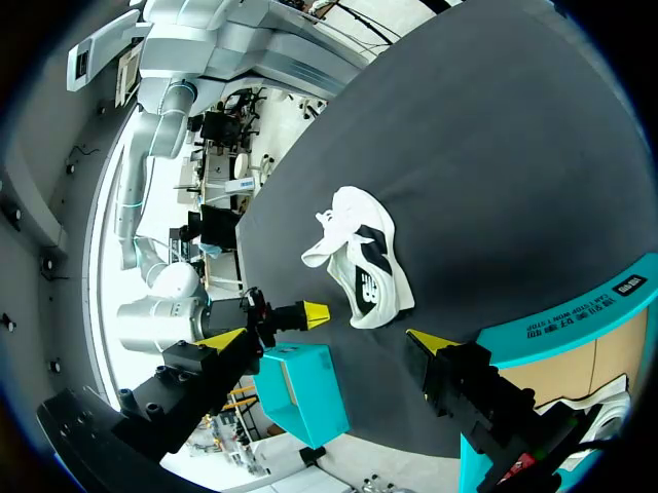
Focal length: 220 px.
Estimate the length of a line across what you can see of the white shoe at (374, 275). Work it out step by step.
Physical size ≈ 24.4 cm
Endpoints: (326, 211), (402, 311)
Apparent size = √((402 − 326)² + (311 − 211)²) = 126 px
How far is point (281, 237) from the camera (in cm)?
75.7
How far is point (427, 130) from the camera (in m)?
0.33
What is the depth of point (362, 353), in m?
0.47
